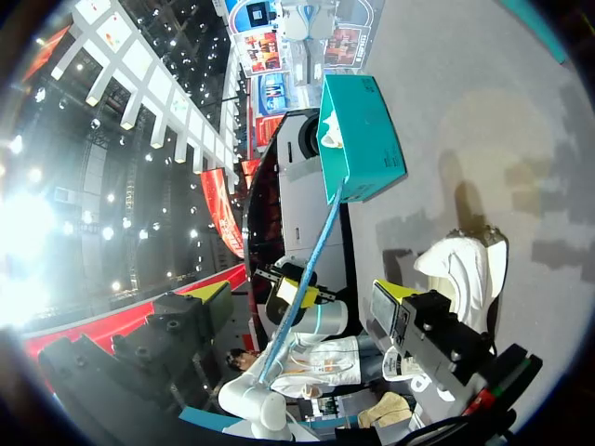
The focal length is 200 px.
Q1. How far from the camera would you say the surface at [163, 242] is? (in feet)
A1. About 15.9 ft.

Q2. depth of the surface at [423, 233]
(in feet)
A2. About 1.2 ft.

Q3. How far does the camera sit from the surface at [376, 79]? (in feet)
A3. About 1.3 ft.

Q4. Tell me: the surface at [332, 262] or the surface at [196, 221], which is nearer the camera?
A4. The surface at [332, 262].

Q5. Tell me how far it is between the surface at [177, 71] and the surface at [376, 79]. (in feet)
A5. About 25.6 ft.

